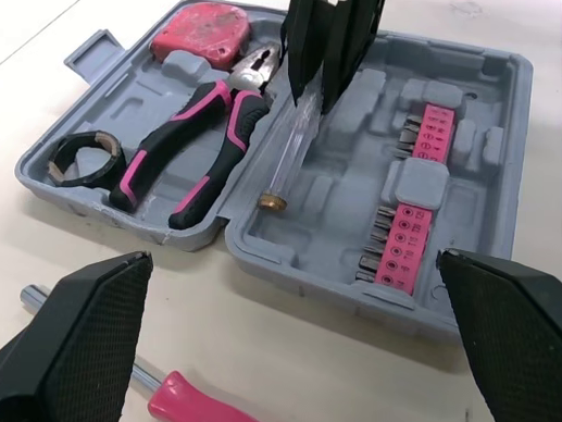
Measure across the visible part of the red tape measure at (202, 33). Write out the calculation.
Actual size ≈ 6.5 cm
Edges: (161, 28), (248, 39)
Size in the image = √((248 − 161)² + (39 − 28)²) = 88 px
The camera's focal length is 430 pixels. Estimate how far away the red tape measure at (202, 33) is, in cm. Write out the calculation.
Distance from the camera = focal length × actual size ÷ size in the image = 430 × 6.5 ÷ 88 = 31.8 cm
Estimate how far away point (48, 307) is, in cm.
6.8
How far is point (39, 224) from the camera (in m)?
0.24
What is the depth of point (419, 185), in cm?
20.2
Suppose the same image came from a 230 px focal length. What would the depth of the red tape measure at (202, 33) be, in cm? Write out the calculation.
Distance from the camera = focal length × actual size ÷ size in the image = 230 × 6.5 ÷ 88 = 17.0 cm
